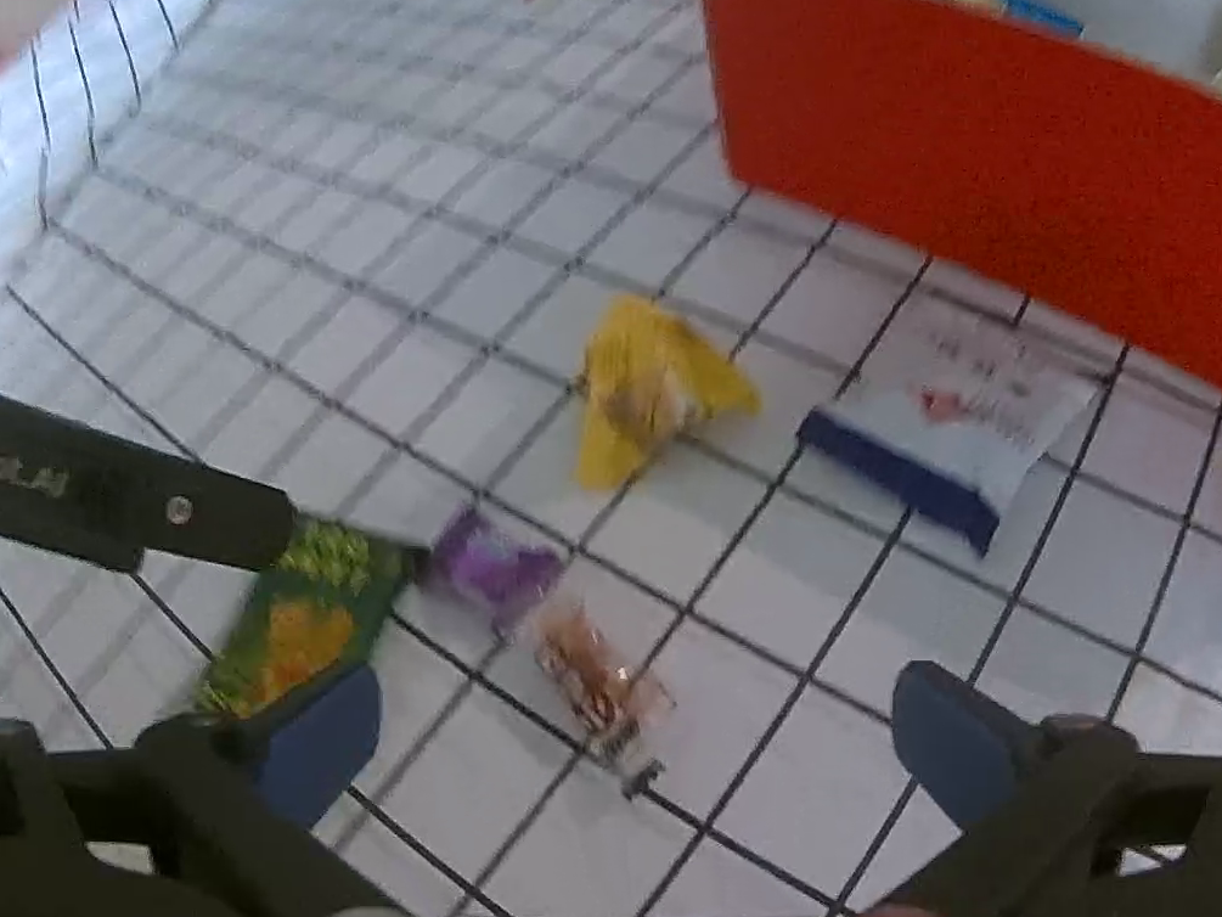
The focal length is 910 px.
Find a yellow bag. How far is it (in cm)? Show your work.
Location: (652, 387)
Edge pixels: (600, 317), (670, 441)
Size in the image = sqrt((670 - 600)**2 + (441 - 317)**2) = 142 px
Real size ~ 4.1 cm
Depth = focal length * real size / size in the image = 910 * 4.1 / 142 = 26.3 cm
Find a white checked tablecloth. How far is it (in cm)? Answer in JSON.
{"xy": [369, 179], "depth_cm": 39.4}
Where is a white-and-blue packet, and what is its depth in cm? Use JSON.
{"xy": [939, 433], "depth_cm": 24.6}
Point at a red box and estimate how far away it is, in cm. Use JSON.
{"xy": [1083, 202], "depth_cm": 23.9}
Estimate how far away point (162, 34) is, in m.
0.56
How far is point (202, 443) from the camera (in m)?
0.32
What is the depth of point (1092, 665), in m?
0.22
